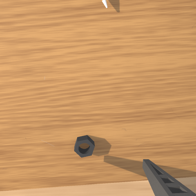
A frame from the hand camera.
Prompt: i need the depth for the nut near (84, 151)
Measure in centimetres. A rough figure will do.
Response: About 15 centimetres from the camera.

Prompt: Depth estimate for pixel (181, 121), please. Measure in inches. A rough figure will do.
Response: Estimated at 6 inches.

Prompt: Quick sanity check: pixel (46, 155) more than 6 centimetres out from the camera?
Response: yes

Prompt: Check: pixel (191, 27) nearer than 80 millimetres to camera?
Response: no

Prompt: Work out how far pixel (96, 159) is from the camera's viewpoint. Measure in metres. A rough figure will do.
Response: Its depth is about 0.16 metres.

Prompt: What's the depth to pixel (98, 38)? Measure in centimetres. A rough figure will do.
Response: Its depth is about 13 centimetres.

